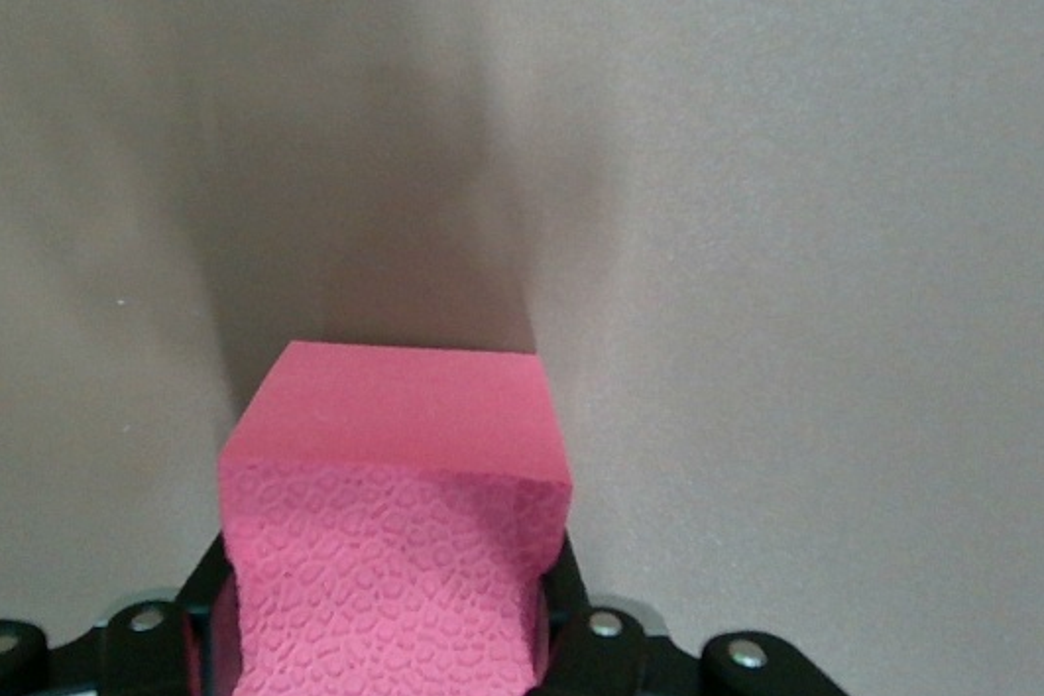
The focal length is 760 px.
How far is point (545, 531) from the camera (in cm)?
12.7
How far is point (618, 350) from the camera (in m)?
0.174
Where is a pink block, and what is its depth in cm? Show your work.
Location: (396, 486)
Endpoints: (227, 547), (559, 547)
Size in pixels = 559 - 227 = 332 px
Physical size ~ 5.6 cm
Depth = focal length * physical size / size in pixels = 760 * 5.6 / 332 = 12.8 cm
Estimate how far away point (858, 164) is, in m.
0.154
